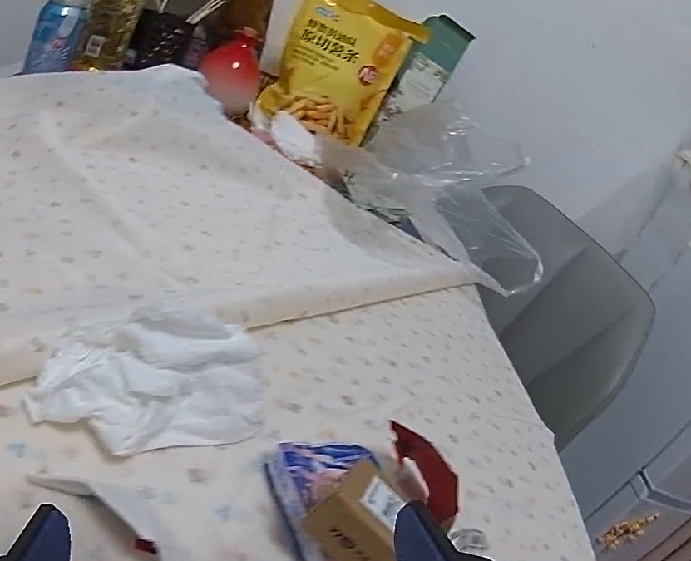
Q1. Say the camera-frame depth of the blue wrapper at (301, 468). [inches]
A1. 8.3 in

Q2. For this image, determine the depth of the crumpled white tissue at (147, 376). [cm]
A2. 18.4 cm

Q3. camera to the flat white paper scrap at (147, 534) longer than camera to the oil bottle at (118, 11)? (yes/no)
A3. No

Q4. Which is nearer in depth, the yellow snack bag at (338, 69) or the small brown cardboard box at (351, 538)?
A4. The small brown cardboard box

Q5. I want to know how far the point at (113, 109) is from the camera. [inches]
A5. 17.2 in

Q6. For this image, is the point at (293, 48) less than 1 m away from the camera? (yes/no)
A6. Yes

